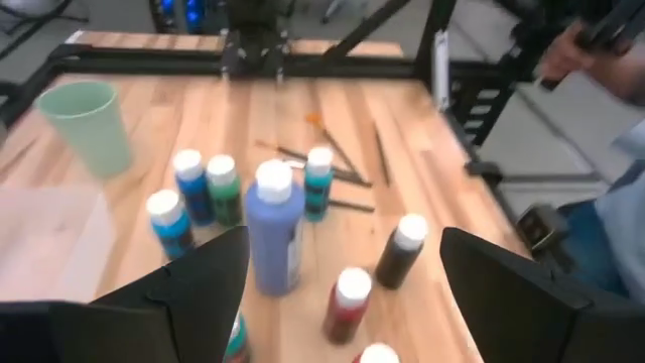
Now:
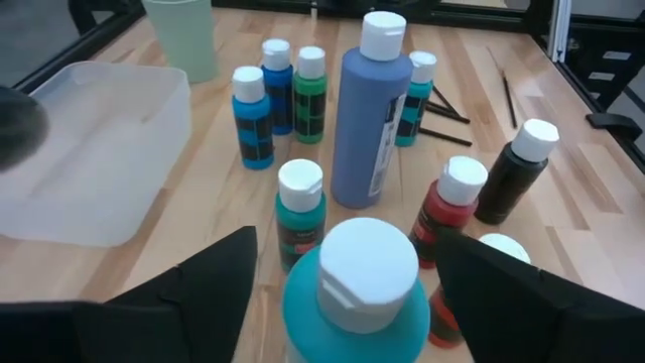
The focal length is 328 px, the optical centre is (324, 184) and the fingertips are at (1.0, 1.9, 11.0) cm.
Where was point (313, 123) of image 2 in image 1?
[233, 217]
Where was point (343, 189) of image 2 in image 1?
[266, 285]
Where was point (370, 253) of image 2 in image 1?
out of view
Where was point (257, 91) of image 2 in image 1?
[174, 214]
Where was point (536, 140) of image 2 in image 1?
[409, 238]
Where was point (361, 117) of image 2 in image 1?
[269, 242]
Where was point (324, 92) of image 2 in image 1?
[238, 193]
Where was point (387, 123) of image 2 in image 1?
[291, 241]
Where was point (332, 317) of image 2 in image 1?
out of view
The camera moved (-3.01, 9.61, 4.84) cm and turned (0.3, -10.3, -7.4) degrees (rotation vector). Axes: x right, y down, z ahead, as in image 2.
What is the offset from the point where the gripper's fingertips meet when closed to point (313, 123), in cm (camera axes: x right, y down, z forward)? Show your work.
Same point in image 1: (233, 217)
Lens distortion: small
With the camera's turn undone = (233, 217) rotated by (-0.3, 10.3, 7.4) degrees = (290, 210)
Shift in y = 210 - 123 = 87 px
Pixels from centre = 210 - 184 = 26 px
Depth = (focal length · move down - pixels from centre · move ahead) / shift = (328 · 9.61 - 26 · 4.84) / 87 = (3152.08 - 125.84) / 87 = 3026.24 / 87 = 34.8 cm
Right of the camera = (x - centre x) · depth / focal length = (313 - 324) · 34.8 / 328 = -1.2 cm
Down from the camera = (y - centre y) · depth / focal length = (123 - 184) · 34.8 / 328 = -6.5 cm
Offset = (right, down, depth) - fingertips = (-1.2, -6.5, 34.8) - (1.0, 1.9, 11.0) = (-2.2, -8.4, 23.8) cm
Between the fingers? no
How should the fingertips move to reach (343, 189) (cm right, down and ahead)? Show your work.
Same point in image 1: (266, 285)
Lens distortion: small
With the camera's turn undone = (266, 285) rotated by (-0.3, 10.3, 7.4) degrees = (313, 281)
Shift in y = 281 - 189 = 92 px
Pixels from centre = 281 - 184 = 97 px
Depth = (focal length · move down - pixels from centre · move ahead) / shift = (328 · 9.61 - 97 · 4.84) / 92 = (3152.08 - 469.48) / 92 = 2682.6 / 92 = 29.2 cm
Right of the camera = (x - centre x) · depth / focal length = (343 - 324) · 29.2 / 328 = 1.7 cm
Down from the camera = (y - centre y) · depth / focal length = (189 - 184) · 29.2 / 328 = 0.4 cm
Offset = (right, down, depth) - fingertips = (1.7, 0.4, 29.2) - (1.0, 1.9, 11.0) = (0.7, -1.5, 18.2) cm
Between the fingers? no
